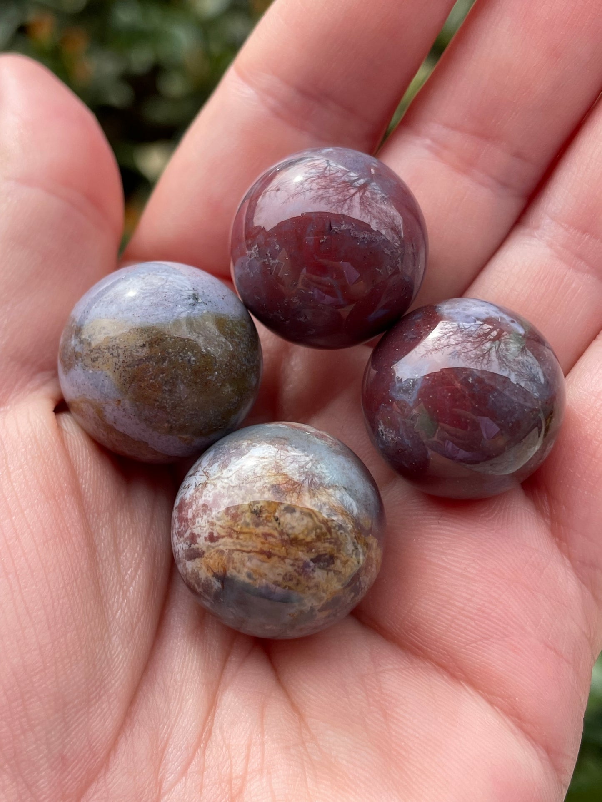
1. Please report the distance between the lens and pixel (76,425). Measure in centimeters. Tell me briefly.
Maybe 14.1 centimeters.
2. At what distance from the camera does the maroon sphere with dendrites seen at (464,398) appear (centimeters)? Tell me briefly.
About 13.0 centimeters from the camera.
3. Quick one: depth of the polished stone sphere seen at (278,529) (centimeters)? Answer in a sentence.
That's 12.4 centimeters.
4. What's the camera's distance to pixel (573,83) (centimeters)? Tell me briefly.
Roughly 15.5 centimeters from the viewpoint.
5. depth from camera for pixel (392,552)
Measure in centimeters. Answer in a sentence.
That's 14.1 centimeters.
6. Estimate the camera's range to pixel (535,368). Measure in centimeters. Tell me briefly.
Estimated at 13.3 centimeters.
